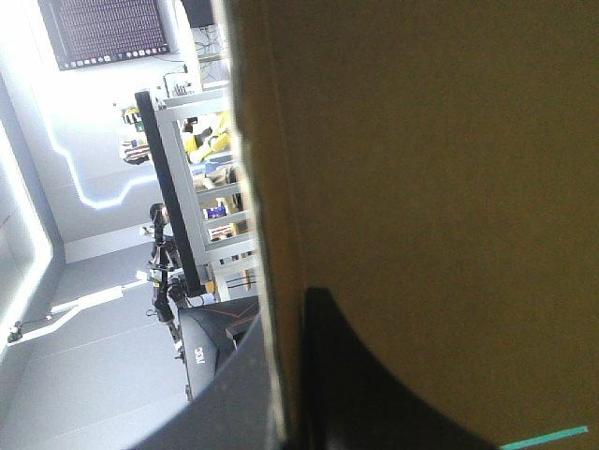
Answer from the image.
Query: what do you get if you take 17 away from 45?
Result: 45 minus 17 is 28.
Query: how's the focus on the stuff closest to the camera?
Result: the nearest things are blurry and out of focus, while the room behind looks a bit sharper.
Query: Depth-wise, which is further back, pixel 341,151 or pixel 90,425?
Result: pixel 90,425
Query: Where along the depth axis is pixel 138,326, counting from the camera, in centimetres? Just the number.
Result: 431
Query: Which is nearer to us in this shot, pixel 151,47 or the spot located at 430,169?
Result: spot located at 430,169
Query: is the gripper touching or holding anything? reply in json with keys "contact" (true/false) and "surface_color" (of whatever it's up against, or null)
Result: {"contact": true, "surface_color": "brown"}
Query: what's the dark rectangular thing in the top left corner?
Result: a screen or monitor
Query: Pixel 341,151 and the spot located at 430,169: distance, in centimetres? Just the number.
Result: 3
